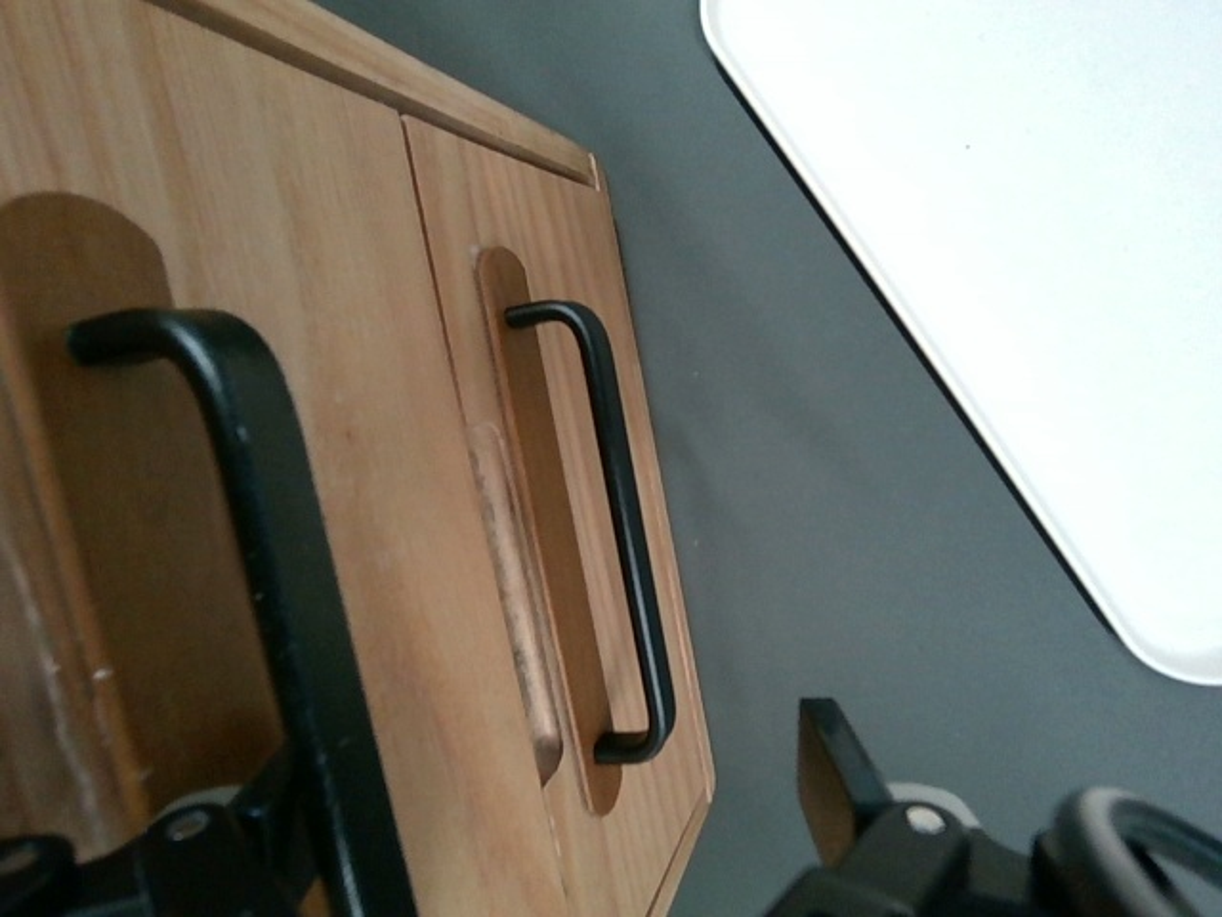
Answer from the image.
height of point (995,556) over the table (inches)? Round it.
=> 0 inches
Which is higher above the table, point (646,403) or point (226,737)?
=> point (226,737)
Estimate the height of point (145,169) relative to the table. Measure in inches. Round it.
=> 10 inches
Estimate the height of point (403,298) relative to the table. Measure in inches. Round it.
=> 7 inches
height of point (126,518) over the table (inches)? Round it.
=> 11 inches
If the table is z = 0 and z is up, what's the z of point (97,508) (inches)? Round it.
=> 11 inches
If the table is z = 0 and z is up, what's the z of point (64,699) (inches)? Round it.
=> 12 inches
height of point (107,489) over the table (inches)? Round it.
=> 11 inches
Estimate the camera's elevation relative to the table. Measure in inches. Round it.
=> 14 inches
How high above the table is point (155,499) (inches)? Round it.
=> 11 inches
